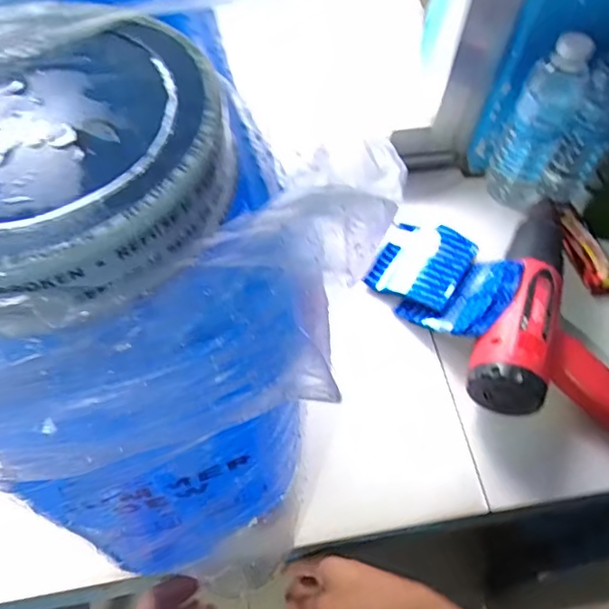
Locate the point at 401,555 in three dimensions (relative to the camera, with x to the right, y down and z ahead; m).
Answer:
(0.216, 0.558, 1.283)

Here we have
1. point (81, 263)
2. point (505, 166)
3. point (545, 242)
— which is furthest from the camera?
point (505, 166)

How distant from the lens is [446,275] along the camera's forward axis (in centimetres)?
61.9

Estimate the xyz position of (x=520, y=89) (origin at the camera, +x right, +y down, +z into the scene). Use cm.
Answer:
(23.1, -23.0, 61.5)

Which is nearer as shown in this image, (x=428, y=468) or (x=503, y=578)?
(x=428, y=468)

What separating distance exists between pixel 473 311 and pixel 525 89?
246 millimetres

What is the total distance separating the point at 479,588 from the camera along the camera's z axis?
1.25 meters

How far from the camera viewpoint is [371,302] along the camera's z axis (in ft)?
2.08

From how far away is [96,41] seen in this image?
0.18m

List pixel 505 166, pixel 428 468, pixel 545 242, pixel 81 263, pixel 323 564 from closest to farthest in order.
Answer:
pixel 81 263 < pixel 323 564 < pixel 428 468 < pixel 545 242 < pixel 505 166

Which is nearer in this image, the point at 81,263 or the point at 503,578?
the point at 81,263

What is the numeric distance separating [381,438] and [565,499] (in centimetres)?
18.2

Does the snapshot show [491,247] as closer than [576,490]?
No

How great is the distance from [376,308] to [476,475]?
0.20 metres

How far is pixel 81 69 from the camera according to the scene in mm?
178

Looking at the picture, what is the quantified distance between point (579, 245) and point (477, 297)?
17.9cm

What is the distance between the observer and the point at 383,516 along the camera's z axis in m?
0.53

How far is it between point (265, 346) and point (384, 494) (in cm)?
37.4

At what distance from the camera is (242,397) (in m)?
0.22

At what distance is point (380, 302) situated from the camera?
631 mm

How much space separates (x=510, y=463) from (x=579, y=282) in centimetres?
23.5

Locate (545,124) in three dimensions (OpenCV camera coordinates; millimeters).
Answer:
(256, -192, 614)

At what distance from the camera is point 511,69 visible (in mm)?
617
